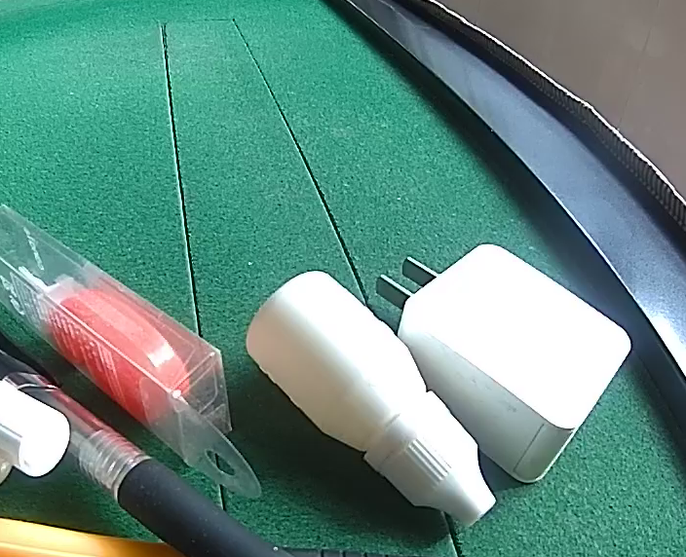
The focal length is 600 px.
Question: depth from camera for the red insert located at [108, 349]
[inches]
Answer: 4.7

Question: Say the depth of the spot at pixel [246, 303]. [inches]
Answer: 6.6

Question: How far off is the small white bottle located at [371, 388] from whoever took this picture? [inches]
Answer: 4.6

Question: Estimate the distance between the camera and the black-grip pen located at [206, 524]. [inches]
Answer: 3.8

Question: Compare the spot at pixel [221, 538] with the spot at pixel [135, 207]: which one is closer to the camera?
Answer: spot at pixel [221, 538]

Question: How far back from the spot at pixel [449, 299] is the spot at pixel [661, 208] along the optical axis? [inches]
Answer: 4.0

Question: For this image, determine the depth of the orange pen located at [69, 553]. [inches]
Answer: 3.7

